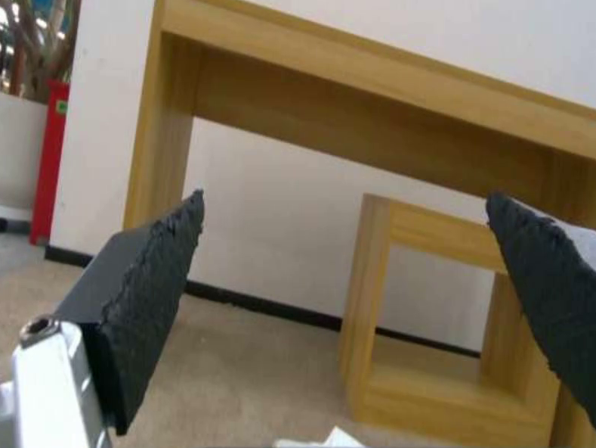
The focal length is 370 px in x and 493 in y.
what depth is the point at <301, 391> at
About 1.076 metres
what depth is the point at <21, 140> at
About 1.662 metres
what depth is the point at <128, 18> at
About 1.497 metres
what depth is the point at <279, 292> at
About 1.570 metres
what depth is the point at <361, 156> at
About 1.262 metres
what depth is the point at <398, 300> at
About 1.576 metres
